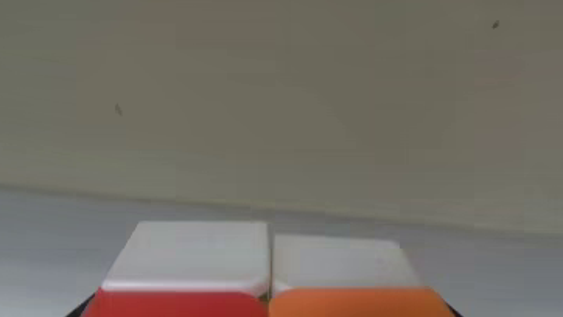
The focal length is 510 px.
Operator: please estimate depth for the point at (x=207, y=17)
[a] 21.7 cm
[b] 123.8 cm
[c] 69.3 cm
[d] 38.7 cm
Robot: a
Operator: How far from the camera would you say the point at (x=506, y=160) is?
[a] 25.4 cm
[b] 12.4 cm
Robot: a
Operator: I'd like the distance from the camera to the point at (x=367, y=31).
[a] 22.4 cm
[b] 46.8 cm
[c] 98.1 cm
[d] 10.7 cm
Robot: a
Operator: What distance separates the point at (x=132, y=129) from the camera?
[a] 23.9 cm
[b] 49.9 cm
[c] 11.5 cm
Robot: a
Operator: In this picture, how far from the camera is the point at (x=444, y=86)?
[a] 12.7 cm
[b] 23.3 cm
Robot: b
